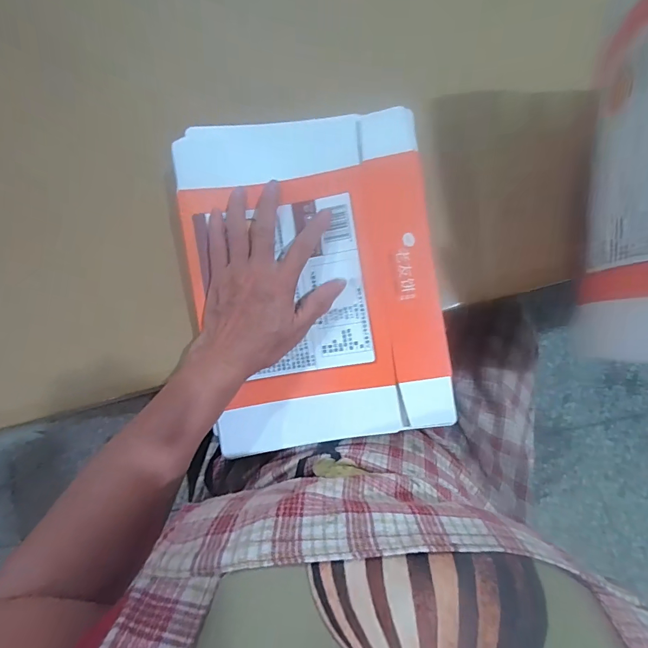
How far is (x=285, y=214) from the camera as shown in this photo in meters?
0.371

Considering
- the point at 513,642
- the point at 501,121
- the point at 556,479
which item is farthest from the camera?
the point at 556,479

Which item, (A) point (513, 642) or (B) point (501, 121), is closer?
(A) point (513, 642)

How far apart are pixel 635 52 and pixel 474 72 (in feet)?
1.227

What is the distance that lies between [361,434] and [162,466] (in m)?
0.177

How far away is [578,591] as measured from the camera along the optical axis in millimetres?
170

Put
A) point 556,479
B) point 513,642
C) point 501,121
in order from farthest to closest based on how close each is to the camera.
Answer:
1. point 556,479
2. point 501,121
3. point 513,642

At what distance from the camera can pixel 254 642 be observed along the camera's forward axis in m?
0.148

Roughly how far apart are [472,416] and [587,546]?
2.877 feet

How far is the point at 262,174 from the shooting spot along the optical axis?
36.8 centimetres

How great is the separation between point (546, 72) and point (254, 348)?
57.6 centimetres

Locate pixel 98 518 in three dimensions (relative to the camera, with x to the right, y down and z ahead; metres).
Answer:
(-0.156, 0.134, 0.269)

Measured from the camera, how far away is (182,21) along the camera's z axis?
483mm

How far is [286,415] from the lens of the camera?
37.2 cm

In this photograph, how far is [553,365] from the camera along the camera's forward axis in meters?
1.095

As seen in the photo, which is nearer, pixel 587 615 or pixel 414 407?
pixel 587 615

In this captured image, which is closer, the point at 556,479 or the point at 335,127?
the point at 335,127

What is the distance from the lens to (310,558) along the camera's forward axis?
17.2 cm

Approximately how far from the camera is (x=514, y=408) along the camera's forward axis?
536mm

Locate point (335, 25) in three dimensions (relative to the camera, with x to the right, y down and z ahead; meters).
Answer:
(0.017, -0.428, 0.559)

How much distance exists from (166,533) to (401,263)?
10.70 inches

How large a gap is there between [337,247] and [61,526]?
30.2 centimetres

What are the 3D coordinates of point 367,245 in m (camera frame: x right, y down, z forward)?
(0.040, -0.073, 0.363)
